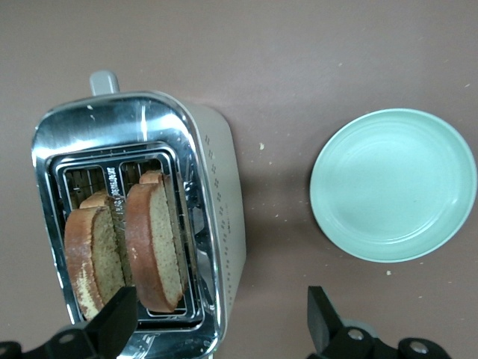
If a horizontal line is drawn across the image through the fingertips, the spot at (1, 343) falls below it.
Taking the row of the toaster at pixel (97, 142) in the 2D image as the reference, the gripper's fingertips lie below it.
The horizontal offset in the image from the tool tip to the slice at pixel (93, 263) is 3.8 inches to the left.
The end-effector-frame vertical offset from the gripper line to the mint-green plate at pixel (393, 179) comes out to 1.9 inches up.
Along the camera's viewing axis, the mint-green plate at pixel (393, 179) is 14.9 inches out.
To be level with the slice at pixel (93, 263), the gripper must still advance 1.7 inches.
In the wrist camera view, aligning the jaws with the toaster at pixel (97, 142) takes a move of 4.2 inches to the left and 3.5 inches up.
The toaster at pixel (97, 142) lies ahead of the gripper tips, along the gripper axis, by 3.0 inches.
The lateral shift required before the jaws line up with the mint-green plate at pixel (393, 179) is 8.3 inches to the right.
